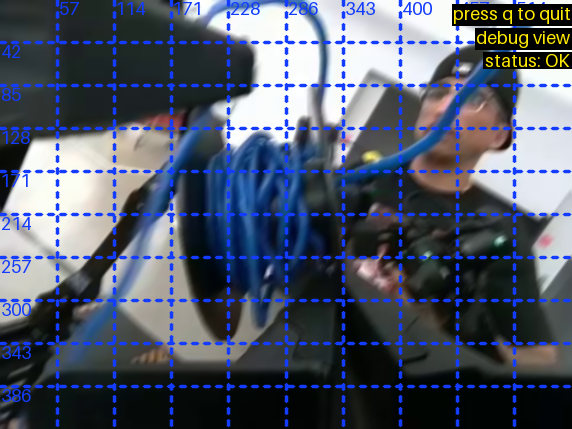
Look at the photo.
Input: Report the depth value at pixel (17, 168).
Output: It's about 54 cm away.
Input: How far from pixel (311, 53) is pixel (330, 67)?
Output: ~22 cm
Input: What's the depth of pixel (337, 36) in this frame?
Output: Roughly 329 cm.
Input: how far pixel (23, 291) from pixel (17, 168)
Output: Around 185 cm, point to point.
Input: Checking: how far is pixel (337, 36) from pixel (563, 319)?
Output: About 293 cm apart.
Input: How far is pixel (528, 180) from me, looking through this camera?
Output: I'd estimate 288 cm.
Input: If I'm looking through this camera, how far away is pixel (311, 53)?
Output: Estimated at 338 cm.
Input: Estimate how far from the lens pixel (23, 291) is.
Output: Estimated at 202 cm.
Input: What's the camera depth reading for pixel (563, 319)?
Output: The depth is 290 cm.
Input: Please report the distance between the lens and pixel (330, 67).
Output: Maybe 333 cm.
